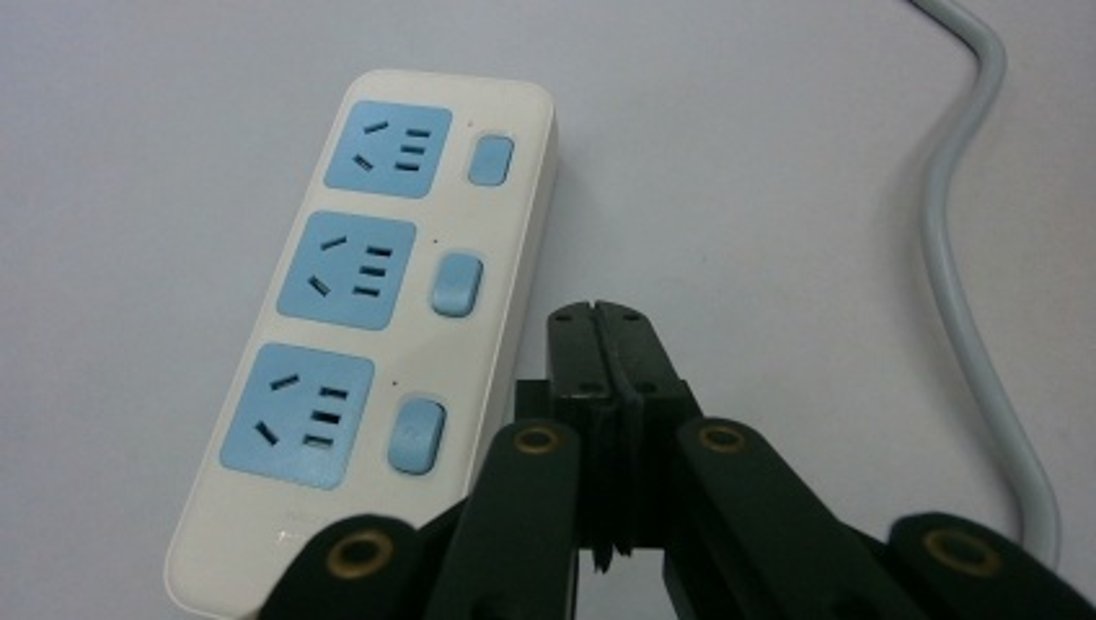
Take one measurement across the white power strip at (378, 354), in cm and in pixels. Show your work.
Physical size ≈ 7.3 cm
Edges: (263, 310), (504, 402)
Size in the image = √((504 − 263)² + (402 − 310)²) = 258 px
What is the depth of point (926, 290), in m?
0.178
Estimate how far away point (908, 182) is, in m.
0.193
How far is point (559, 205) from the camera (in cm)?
19.8
